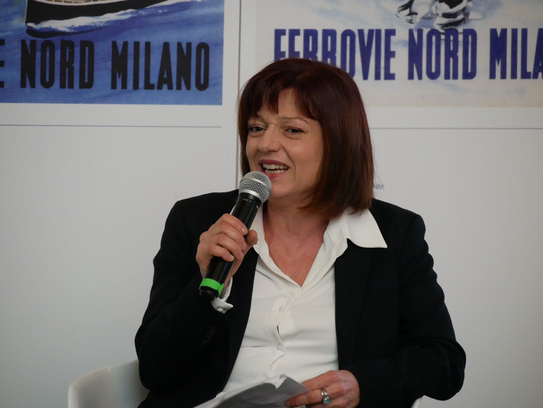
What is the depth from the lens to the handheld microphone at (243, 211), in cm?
692.0
